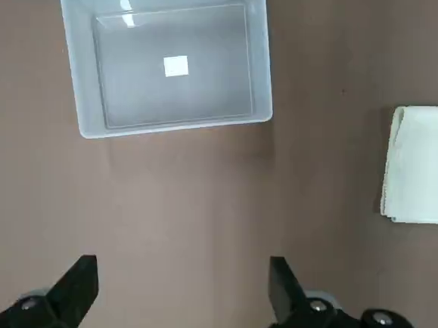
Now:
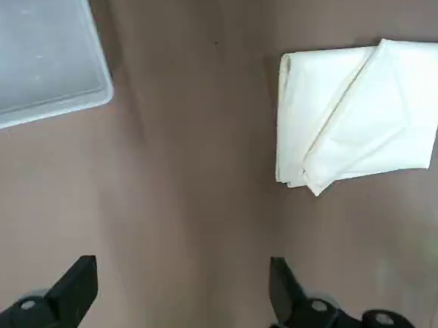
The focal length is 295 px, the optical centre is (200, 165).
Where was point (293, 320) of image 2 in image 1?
on the gripper
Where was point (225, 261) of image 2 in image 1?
[319, 279]
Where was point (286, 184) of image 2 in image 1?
[390, 218]
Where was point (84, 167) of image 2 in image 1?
[224, 171]
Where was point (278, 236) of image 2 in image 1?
[373, 268]
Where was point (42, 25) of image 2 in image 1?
[221, 67]
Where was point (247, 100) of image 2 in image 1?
[361, 139]
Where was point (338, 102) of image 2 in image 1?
out of view
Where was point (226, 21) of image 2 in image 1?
[353, 77]
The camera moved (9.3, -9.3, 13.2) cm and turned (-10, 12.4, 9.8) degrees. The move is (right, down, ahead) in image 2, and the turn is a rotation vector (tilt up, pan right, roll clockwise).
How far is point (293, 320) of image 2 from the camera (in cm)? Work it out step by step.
Match in image 1: it moves with the camera, so can't triangulate
Depth by eye: about 8.9 cm
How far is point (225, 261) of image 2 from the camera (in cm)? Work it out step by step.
Match in image 1: (319, 279)
Lens distortion: small
Corrected for the turn = (319, 279) rotated by (10, -12.4, -9.8) degrees = (258, 204)
Shift in y = 204 - 261 = -57 px
Pixels from centre = 204 - 165 = 39 px
Depth = (focal length * move down - pixels from centre * move ahead) / shift = (295 * (-9.3) - 39 * 13.2) / (-57) = (-2743.5 - 514.8) / (-57) = -3258.3 / (-57) = 57.2 cm
